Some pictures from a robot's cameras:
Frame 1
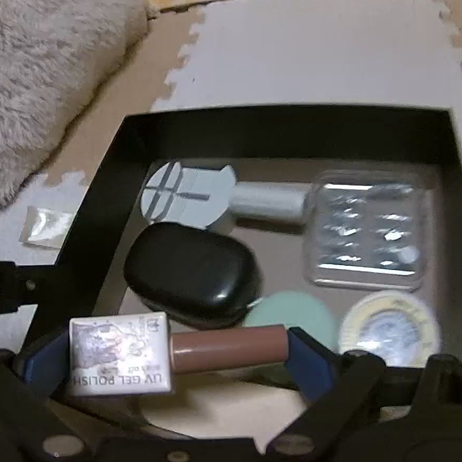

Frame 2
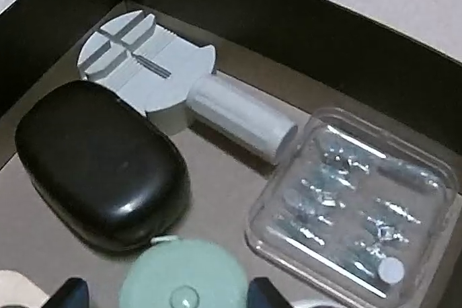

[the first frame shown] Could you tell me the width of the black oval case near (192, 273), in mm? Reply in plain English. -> The physical width of the black oval case near (192, 273) comes out to 54mm.
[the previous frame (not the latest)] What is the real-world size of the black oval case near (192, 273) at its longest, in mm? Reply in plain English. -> Measured end to end, the black oval case near (192, 273) is approximately 80mm.
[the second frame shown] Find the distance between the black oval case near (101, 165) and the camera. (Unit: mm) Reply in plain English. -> As far as I can tell, the black oval case near (101, 165) is 188mm from the camera.
